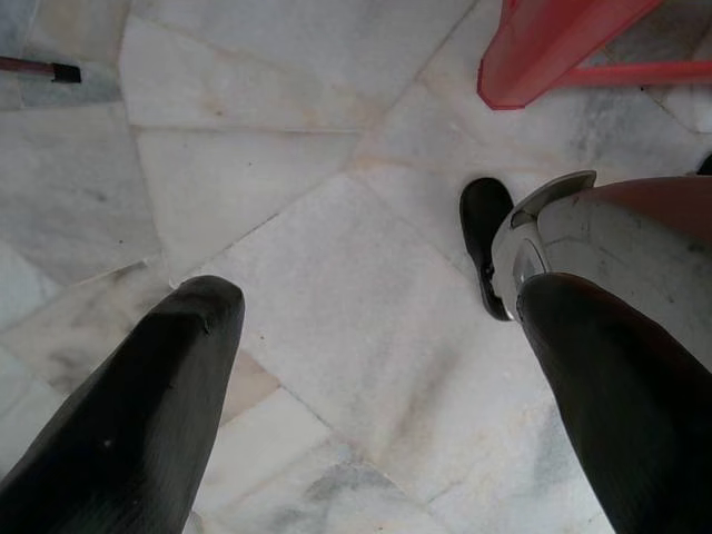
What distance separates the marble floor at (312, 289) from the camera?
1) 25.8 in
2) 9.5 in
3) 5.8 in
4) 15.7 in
1
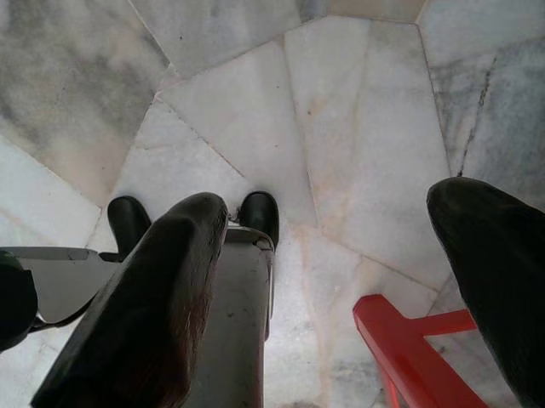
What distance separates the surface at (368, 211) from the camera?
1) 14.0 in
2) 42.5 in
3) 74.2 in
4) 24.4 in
4
